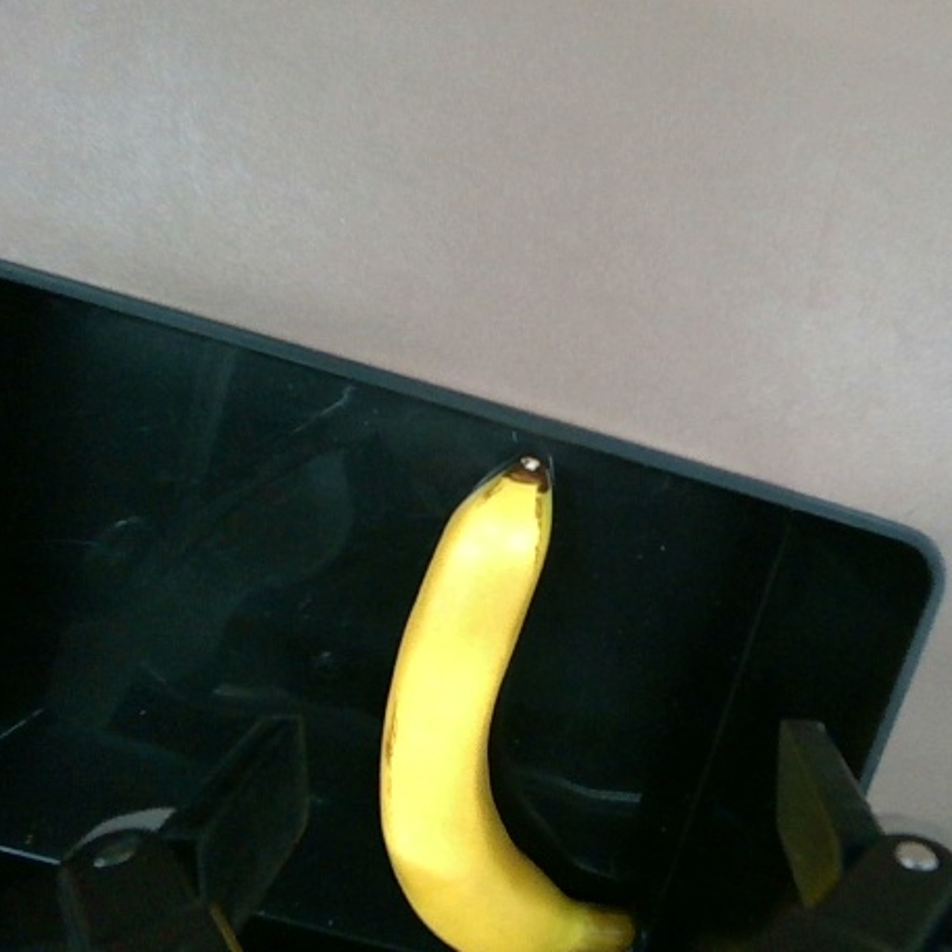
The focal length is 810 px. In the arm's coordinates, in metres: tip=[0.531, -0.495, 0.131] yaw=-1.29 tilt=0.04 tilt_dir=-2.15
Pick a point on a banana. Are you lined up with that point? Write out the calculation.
Banana: at (476, 890)
Where the gripper would land: (555, 588)
Error right in the image ≈ -0.028 m
Error up in the image ≈ -0.094 m
Image right, in the arm's axes = (cos(yaw), sin(yaw)) = (cos(-1.29), sin(-1.29)) = (0.277, -0.961)
Image up, in the arm's axes = (-sin(yaw), cos(yaw)) = (0.961, 0.277)
Move = error right * image right + error up * image up = -0.028 * (0.277, -0.961) + (-0.094) * (0.961, 0.277) = (-0.098, 0.001) m
Target = tip + move = (0.531, -0.495) + (-0.098, 0.001) = (0.433, -0.494) m
Length of the move = sqrt((-0.098)^2 + 0.001^2) = 0.098 m
Lined up (within 0.02 m)? 0.098 >= 0.02, so no
